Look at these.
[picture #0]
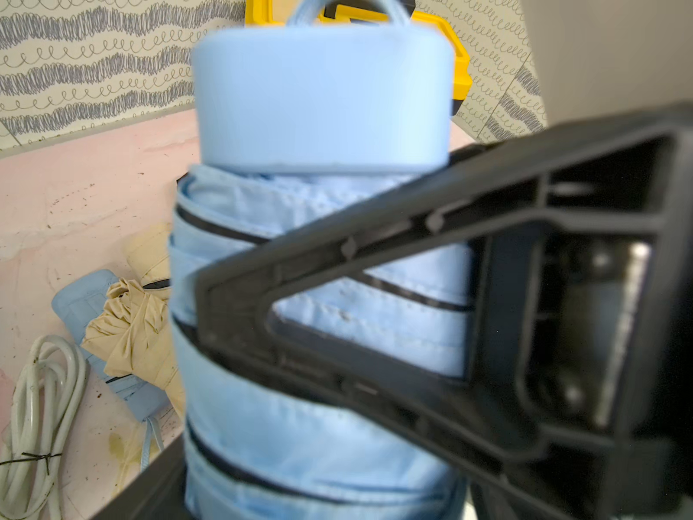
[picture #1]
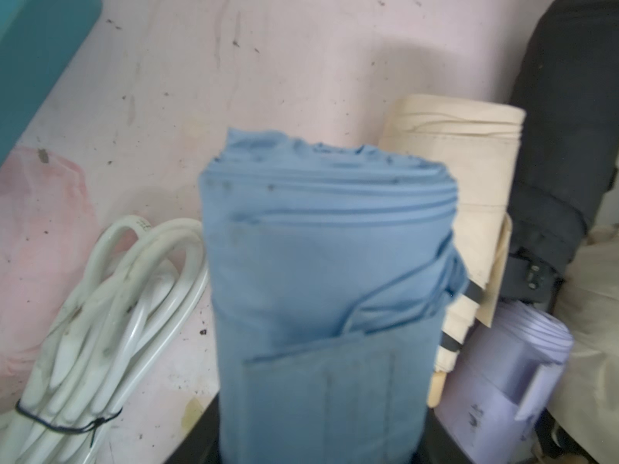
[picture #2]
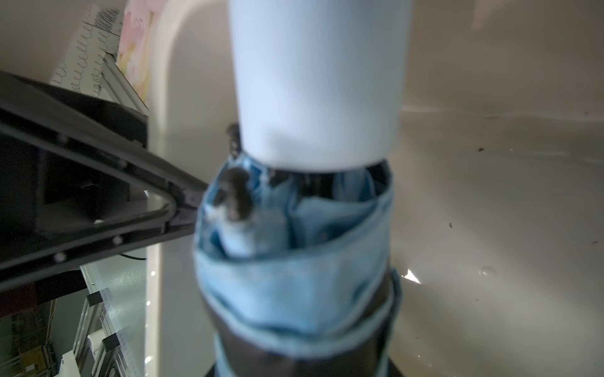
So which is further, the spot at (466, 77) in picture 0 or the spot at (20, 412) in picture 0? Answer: The spot at (466, 77) in picture 0.
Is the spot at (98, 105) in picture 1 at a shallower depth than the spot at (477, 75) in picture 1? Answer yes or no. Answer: Yes.
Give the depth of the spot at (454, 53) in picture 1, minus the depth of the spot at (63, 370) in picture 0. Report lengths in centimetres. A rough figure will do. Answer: -14 centimetres.
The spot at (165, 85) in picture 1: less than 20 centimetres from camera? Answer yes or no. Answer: Yes.
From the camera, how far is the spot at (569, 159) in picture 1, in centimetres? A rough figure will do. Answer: Around 12 centimetres.
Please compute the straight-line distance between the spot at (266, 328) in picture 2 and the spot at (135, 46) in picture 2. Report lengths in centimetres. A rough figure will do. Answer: Around 51 centimetres.
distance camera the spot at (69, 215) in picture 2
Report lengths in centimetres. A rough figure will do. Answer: Around 10 centimetres.
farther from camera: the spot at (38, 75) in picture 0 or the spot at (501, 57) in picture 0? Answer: The spot at (501, 57) in picture 0.
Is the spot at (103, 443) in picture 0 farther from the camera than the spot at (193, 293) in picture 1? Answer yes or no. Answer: Yes.
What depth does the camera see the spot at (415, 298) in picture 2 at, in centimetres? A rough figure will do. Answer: Around 17 centimetres.
